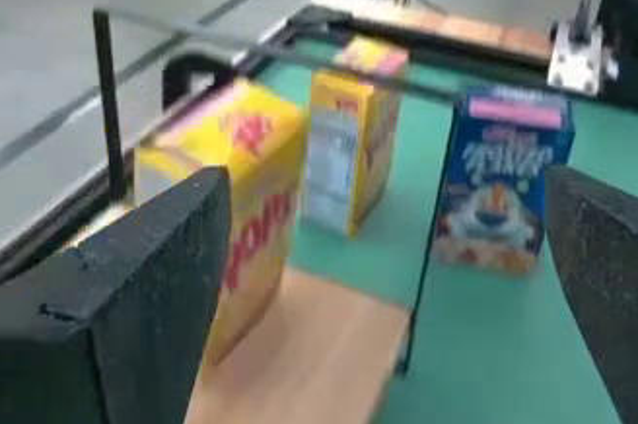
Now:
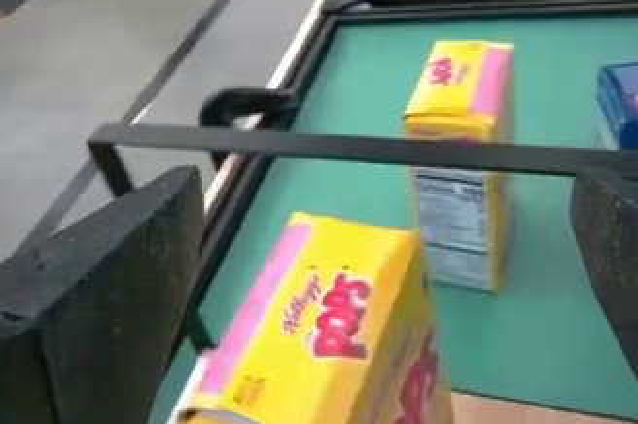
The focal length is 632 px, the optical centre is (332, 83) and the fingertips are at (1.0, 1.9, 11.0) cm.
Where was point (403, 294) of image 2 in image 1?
[288, 145]
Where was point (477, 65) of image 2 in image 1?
[378, 59]
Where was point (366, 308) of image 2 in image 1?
[266, 135]
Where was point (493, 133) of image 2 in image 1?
[370, 104]
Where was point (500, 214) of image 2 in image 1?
[365, 179]
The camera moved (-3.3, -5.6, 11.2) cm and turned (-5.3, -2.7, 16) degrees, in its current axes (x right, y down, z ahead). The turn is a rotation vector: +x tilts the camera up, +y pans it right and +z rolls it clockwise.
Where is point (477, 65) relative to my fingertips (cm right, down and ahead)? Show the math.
Same point in image 1: (378, 59)
Lens distortion: small
Corrected for the turn = (378, 59) rotated by (5.3, 2.7, -16) degrees = (392, -16)
Parallax in x = 392 − 477 = -85 px
Pixels from centre = 392 − 332 = 60 px
Depth = (focal length × move right − pixels from centre × move ahead) ÷ parallax = (632 × (-3.3) − 60 × 11.2) ÷ (-85) = (-2085.6 − 672) ÷ (-85) = -2757.6 ÷ (-85) = 32.4 cm
Right of the camera = (x − centre x) × depth ÷ focal length = (477 − 332) × 32.4 ÷ 632 = 7.4 cm
Down from the camera = (y − centre y) × depth ÷ focal length = (65 − 83) × 32.4 ÷ 632 = -0.9 cm
Offset = (right, down, depth) − fingertips = (7.4, -0.9, 32.4) − (1.0, 1.9, 11.0) = (6.4, -2.8, 21.4) cm
Between the fingers? no
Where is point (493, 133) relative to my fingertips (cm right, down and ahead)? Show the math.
Same point in image 1: (370, 104)
Lens distortion: small
Corrected for the turn = (370, 104) rotated by (5.3, 2.7, -16) degrees = (396, 31)
Parallax in y = 31 − 133 = -102 px
Pixels from centre = 31 − 83 = -52 px
Depth = (focal length × move down − pixels from centre × move ahead) ÷ parallax = (632 × (-5.6) − (-52) × 11.2) ÷ (-102) = (-3539.2 − (-582.4)) ÷ (-102) = -2956.8 ÷ (-102) = 29.0 cm
Right of the camera = (x − centre x) × depth ÷ focal length = (493 − 332) × 29.0 ÷ 632 = 7.4 cm
Down from the camera = (y − centre y) × depth ÷ focal length = (133 − 83) × 29.0 ÷ 632 = 2.3 cm
Offset = (right, down, depth) − fingertips = (7.4, 2.3, 29.0) − (1.0, 1.9, 11.0) = (6.4, 0.4, 18.0) cm
Between the fingers? no
